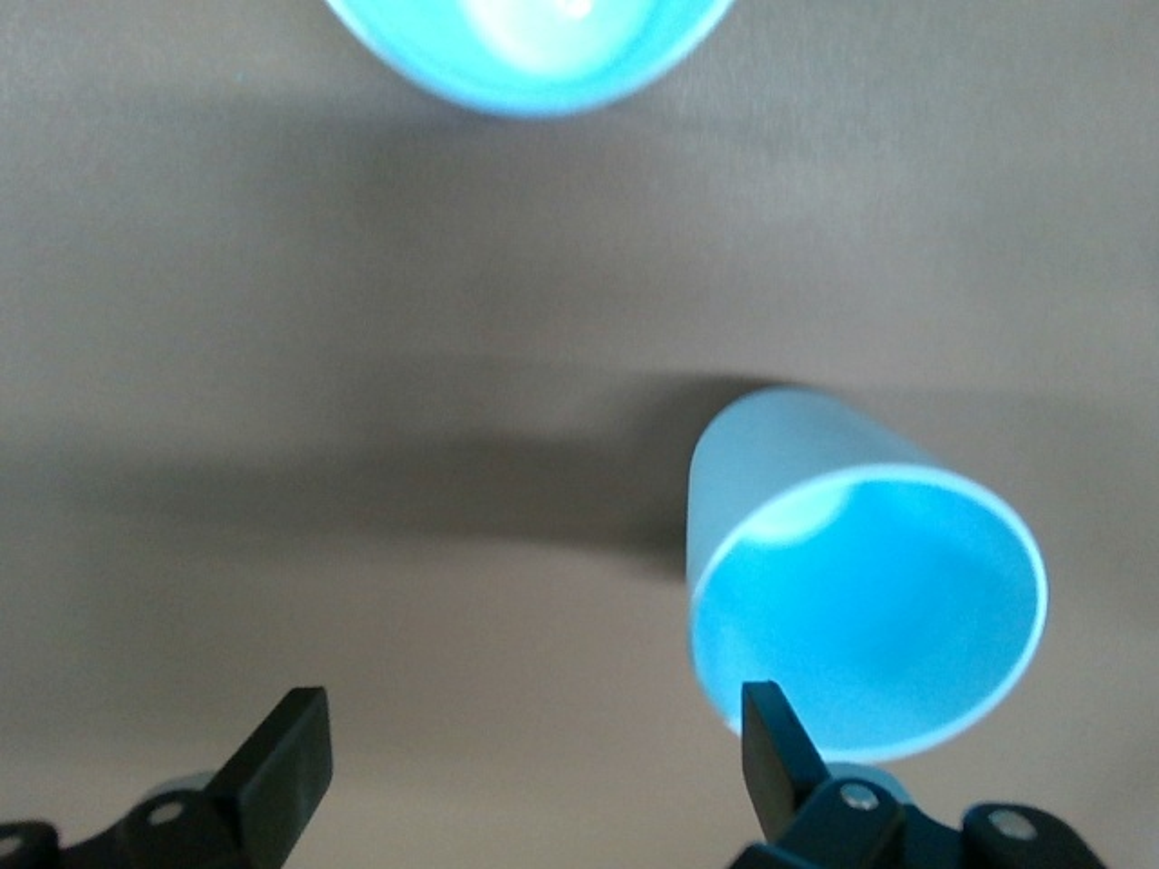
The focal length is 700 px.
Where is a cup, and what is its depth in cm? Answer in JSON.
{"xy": [866, 580], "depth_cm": 20.7}
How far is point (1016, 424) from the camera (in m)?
0.219
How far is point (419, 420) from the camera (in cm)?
22.7
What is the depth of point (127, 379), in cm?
22.2
